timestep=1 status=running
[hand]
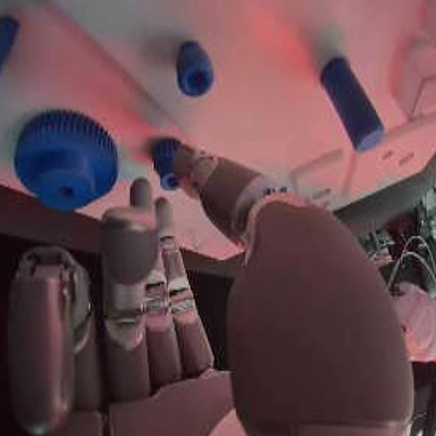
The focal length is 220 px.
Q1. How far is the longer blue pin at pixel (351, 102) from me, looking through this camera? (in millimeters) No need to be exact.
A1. Estimated at 83 millimeters.

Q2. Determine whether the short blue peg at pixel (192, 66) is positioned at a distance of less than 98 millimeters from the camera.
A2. Yes.

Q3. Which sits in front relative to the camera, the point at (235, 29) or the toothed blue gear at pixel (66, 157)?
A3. The point at (235, 29) is closer.

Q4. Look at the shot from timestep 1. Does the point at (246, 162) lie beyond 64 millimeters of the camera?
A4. Yes.

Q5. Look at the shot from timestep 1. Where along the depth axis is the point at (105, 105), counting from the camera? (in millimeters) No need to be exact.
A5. Approximately 95 millimeters.

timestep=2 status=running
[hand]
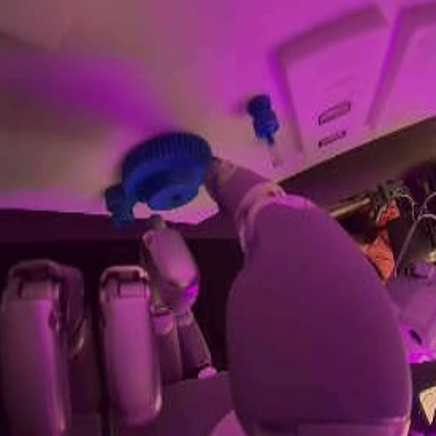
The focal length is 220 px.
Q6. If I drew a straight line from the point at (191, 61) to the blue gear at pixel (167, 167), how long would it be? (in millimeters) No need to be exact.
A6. About 55 millimeters apart.

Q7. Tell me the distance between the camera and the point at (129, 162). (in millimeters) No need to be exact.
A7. It's 118 millimeters away.

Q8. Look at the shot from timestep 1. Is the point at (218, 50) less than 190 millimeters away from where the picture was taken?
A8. Yes.

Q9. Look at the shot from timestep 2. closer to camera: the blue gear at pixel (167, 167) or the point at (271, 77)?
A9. Closer: the point at (271, 77)

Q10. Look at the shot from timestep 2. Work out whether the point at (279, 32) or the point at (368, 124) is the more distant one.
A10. That would be the point at (368, 124).

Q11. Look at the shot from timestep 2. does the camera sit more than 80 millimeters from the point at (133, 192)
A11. Yes.

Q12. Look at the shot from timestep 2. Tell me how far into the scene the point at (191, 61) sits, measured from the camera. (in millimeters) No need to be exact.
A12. Maybe 78 millimeters.

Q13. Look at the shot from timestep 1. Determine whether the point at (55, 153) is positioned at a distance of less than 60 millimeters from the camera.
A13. No.

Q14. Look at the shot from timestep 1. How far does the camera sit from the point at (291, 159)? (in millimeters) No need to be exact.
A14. It's roughly 169 millimeters from the lens.

